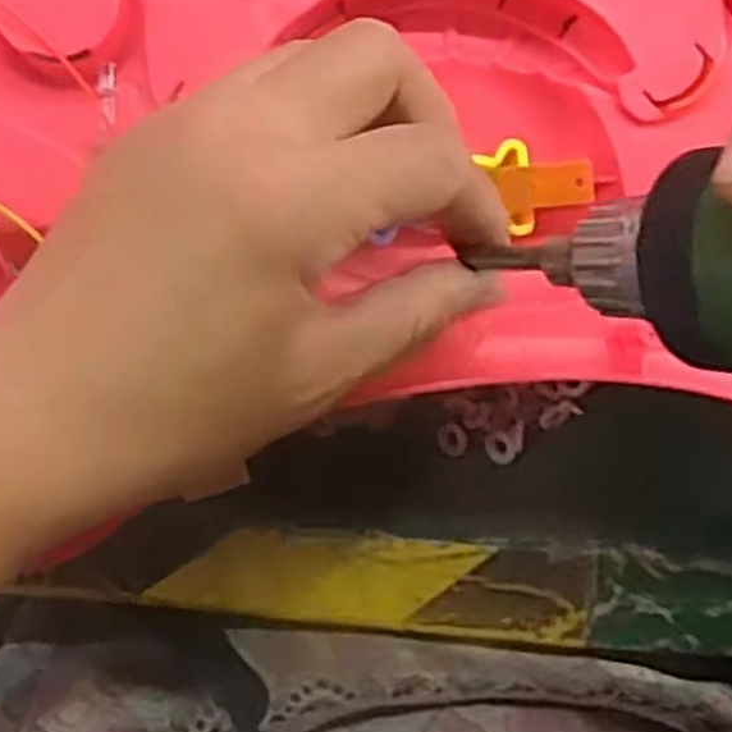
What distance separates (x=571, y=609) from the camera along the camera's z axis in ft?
1.064

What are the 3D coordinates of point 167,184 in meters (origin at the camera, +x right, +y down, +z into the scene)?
(-0.041, -0.037, 0.197)

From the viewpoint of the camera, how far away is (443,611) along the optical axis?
32.1cm

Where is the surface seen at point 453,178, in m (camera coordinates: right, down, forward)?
(0.019, -0.042, 0.218)

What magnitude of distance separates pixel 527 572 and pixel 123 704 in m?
0.125

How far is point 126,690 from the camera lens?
30.2cm

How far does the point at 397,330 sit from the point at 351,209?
0.038m

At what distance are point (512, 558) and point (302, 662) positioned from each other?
0.070m

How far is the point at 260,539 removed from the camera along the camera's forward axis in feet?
1.023

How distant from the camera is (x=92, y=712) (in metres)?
0.295

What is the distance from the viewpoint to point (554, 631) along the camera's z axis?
1.065 ft

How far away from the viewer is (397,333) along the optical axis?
23.0cm

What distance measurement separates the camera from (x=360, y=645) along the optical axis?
0.315 metres

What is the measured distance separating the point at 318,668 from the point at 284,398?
117 mm

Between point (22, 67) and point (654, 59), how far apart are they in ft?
0.584

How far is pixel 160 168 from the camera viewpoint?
19.9cm

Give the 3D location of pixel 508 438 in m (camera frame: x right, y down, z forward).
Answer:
(0.042, 0.020, 0.313)
